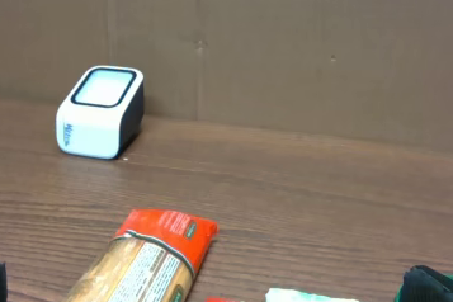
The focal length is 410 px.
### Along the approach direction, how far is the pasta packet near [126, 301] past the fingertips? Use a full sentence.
Measured along the approach axis, the fingertips are short of the pasta packet near [126, 301] by 13.4 centimeters.

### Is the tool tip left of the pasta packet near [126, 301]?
no

